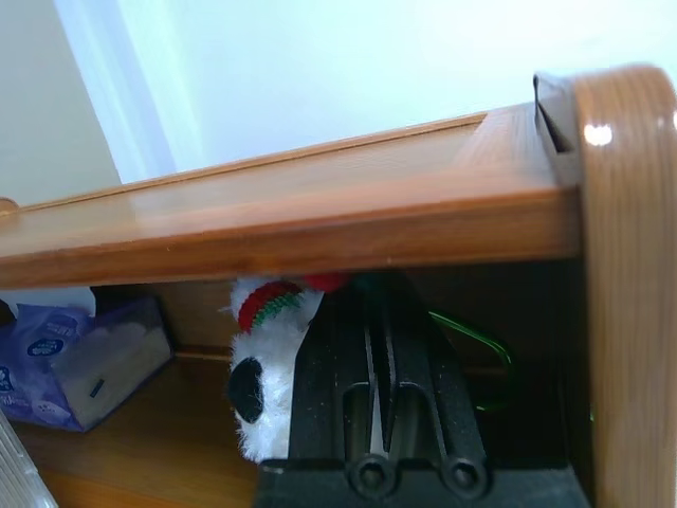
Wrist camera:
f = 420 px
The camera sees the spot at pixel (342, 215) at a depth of 7.8 cm.
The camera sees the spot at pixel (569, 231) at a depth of 6.7 cm.
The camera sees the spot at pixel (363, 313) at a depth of 8.5 cm.
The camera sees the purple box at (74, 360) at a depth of 31.8 cm.
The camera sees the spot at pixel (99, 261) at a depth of 11.1 cm.
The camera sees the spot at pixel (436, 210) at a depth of 7.2 cm.
